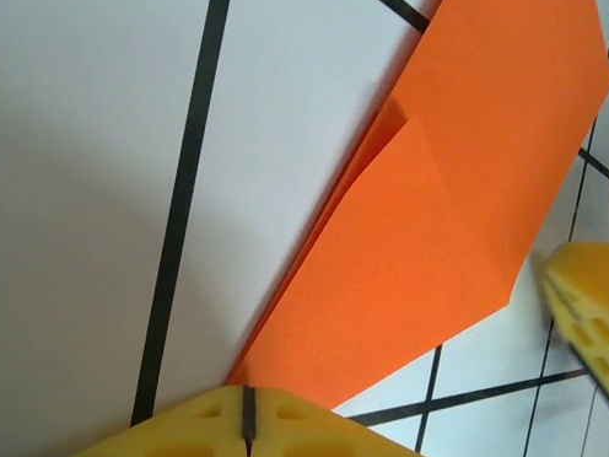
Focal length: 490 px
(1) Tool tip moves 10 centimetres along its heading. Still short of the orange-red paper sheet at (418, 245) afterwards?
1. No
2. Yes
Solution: 1
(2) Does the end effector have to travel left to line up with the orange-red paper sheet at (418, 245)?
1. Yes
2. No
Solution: 2
